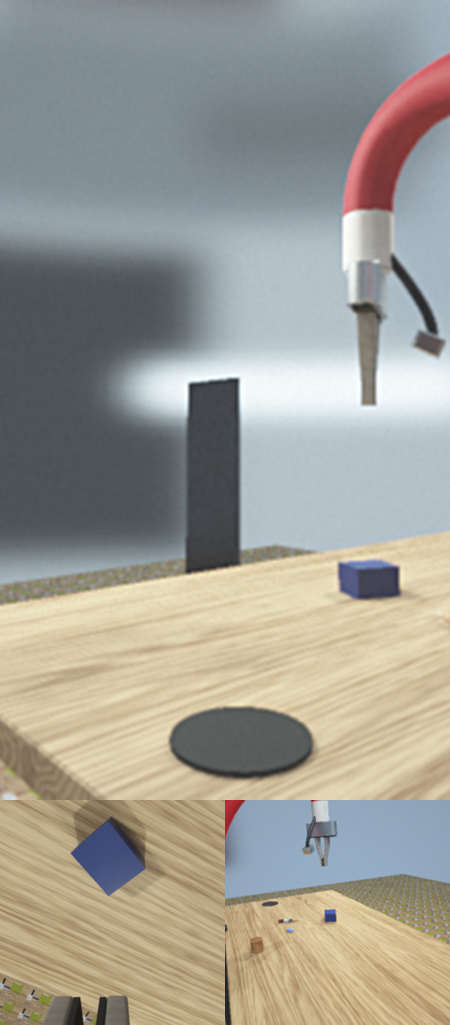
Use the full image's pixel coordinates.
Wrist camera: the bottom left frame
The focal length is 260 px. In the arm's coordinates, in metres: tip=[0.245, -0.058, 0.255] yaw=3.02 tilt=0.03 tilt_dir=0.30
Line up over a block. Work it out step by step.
Block: at (109, 857)
Where the gripper would land: (123, 857)
Error right in the image: about -0.013 m
Error up in the image: about 0.000 m
Image right, in the arm's axes = (cos(yaw), sin(yaw)) = (cos(3.02), sin(3.02)) = (-0.993, 0.121)
Image up, in the arm's axes = (-sin(yaw), cos(yaw)) = (-0.121, -0.993)
Move = error right * image right + error up * image up = -0.013 * (-0.993, 0.121) + 0.000 * (-0.121, -0.993) = (0.013, -0.002) m
Target = tip + move = (0.245, -0.058) + (0.013, -0.002) = (0.258, -0.060) m
Length of the move = sqrt(0.013^2 + (-0.002)^2) = 0.013 m
Lined up already (within 0.02 m)? 0.013 < 0.02, so yes
